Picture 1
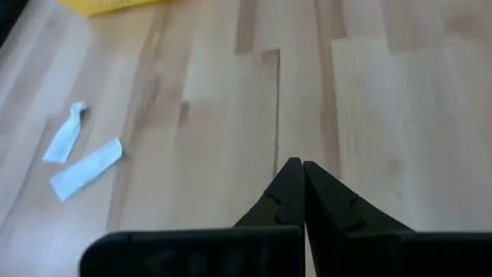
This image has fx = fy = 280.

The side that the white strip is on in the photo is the left.
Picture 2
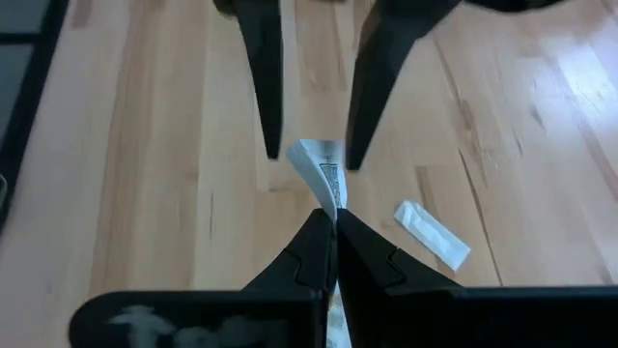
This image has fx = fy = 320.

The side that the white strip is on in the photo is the right.
